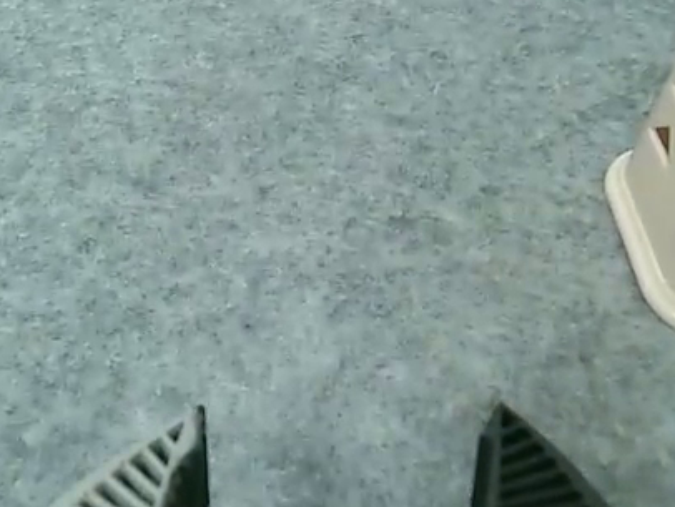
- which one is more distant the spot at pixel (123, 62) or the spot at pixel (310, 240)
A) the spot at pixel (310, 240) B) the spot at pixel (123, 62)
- B
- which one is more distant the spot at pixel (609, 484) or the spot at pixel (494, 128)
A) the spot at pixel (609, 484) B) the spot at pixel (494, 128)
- B
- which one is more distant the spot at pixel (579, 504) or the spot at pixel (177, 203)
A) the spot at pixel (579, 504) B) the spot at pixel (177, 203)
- B
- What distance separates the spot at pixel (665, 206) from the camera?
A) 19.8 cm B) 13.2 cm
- A
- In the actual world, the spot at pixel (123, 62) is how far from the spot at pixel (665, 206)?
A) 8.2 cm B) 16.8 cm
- B
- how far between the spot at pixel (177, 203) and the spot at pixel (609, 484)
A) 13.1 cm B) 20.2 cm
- A
